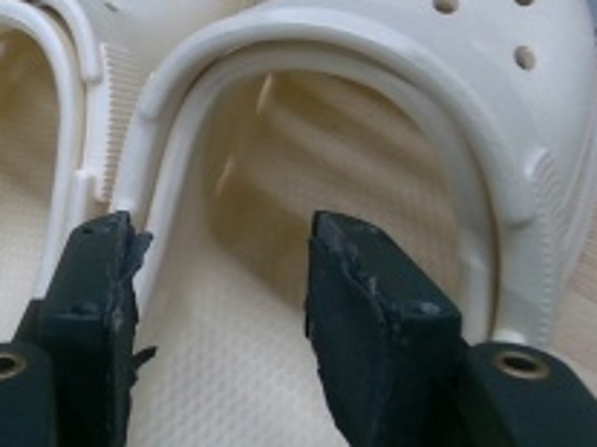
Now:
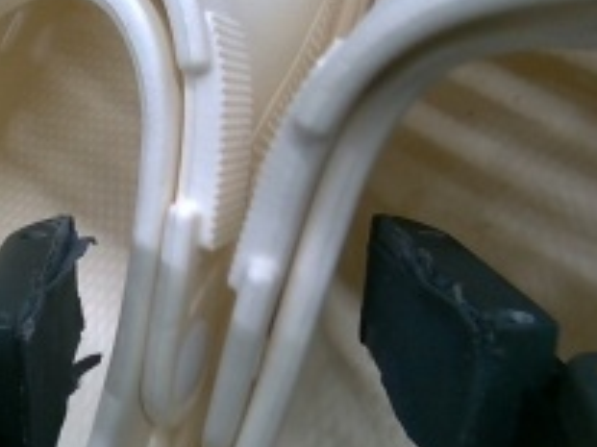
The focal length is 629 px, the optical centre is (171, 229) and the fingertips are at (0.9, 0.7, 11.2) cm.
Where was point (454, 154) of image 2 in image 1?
[318, 155]
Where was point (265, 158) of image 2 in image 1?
[126, 136]
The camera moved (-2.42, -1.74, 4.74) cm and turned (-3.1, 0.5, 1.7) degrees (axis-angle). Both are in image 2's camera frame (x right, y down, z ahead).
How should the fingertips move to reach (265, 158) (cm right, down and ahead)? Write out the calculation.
In image 1: (126, 136)
Lens distortion: small
With the camera's turn undone = (126, 136) rotated by (3.1, -0.5, -1.7) degrees = (117, 102)
Parallax in x = 117 - 265 = -148 px
Pixels from centre = 117 - 171 = -54 px
Depth = (focal length * move right - pixels from centre * move ahead) / parallax = (629 * (-2.42) - (-54) * 4.74) / (-148) = (-1522.18 - (-255.96)) / (-148) = -1266.22 / (-148) = 8.6 cm
Right of the camera = (x - centre x) * depth / focal length = (265 - 171) * 8.6 / 629 = 1.3 cm
Down from the camera = (y - centre y) * depth / focal length = (158 - 229) * 8.6 / 629 = -1.0 cm
From the fingertips = (right, down, depth) - fingertips = (1.3, -1.0, 8.6) - (0.9, 0.7, 11.2) = (0.4, -1.7, -2.6) cm
Between the fingers? no
